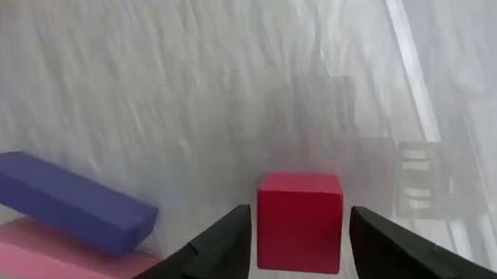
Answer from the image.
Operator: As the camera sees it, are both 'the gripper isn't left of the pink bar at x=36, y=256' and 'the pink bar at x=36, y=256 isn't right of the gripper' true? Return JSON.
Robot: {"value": "yes"}
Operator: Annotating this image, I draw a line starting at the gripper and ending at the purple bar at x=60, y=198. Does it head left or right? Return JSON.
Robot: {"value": "left"}
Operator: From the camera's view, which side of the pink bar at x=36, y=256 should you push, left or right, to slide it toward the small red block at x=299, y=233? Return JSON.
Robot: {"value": "left"}
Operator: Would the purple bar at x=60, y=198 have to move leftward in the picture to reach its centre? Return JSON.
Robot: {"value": "no"}
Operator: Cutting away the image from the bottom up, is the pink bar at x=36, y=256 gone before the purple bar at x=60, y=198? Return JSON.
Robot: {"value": "yes"}
